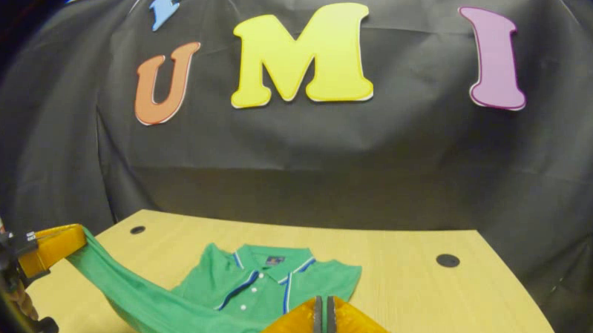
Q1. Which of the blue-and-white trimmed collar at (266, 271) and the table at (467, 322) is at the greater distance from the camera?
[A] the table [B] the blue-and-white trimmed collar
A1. B

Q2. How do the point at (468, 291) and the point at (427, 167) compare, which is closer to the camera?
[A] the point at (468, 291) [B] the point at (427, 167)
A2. A

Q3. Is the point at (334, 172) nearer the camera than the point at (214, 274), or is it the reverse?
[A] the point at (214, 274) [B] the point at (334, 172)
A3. A

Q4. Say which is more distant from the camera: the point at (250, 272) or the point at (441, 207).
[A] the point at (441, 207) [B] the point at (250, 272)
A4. A

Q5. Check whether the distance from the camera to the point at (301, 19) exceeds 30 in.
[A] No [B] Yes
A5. A

